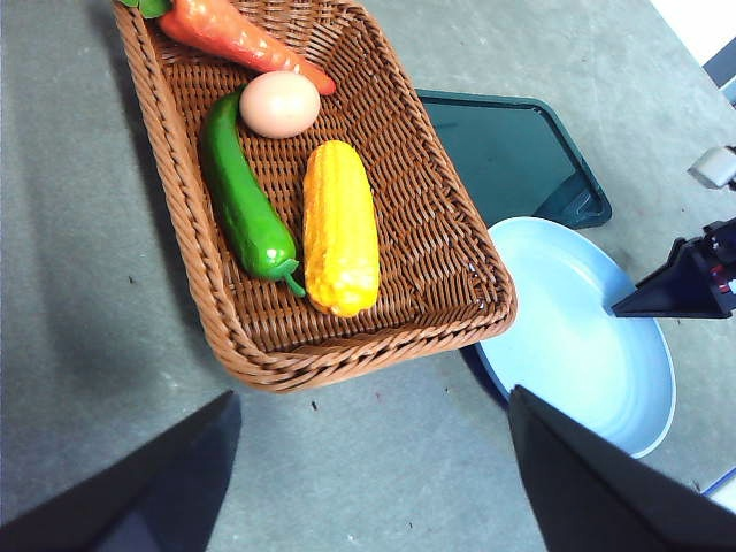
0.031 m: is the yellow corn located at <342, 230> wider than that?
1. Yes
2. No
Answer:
1.
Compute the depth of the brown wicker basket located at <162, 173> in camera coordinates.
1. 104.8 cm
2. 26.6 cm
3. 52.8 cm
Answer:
2.
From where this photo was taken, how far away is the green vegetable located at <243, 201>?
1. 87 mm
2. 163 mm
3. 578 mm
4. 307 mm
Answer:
4.
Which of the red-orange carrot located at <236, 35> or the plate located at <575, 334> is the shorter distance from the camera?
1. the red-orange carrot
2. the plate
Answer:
1.
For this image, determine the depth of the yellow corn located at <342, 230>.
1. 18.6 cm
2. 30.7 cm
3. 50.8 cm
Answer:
2.
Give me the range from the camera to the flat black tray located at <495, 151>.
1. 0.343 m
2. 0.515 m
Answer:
2.
